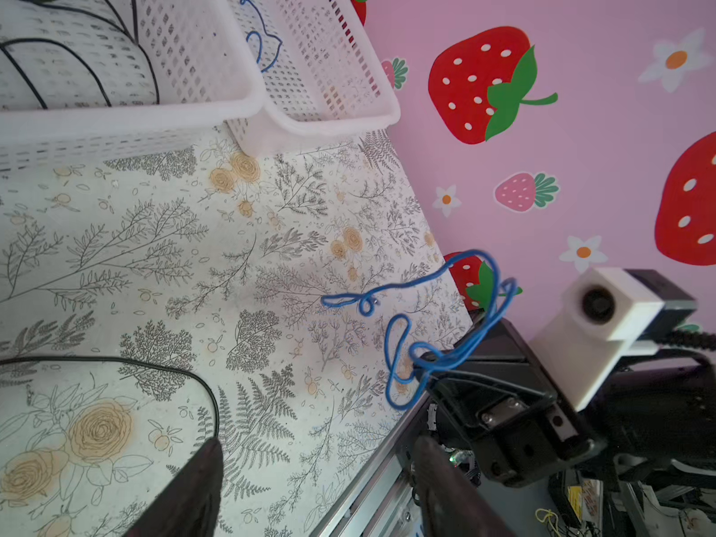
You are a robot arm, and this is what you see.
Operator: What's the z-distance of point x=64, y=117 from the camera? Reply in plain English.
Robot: From the look of it, point x=64, y=117 is 0.152 m from the camera.
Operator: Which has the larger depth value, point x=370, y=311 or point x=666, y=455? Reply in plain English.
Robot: Of point x=370, y=311 and point x=666, y=455, the camera is farther from point x=370, y=311.
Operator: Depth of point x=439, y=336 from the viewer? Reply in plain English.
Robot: The estimated depth of point x=439, y=336 from the camera is 0.548 m.
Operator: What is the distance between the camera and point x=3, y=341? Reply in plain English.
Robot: The distance from the camera to point x=3, y=341 is 0.173 m.
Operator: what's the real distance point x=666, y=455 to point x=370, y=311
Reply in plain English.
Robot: As the crow flies, point x=666, y=455 to point x=370, y=311 is 0.289 m.
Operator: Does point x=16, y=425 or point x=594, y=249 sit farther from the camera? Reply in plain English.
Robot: Of point x=16, y=425 and point x=594, y=249, the one sitting further away is point x=594, y=249.
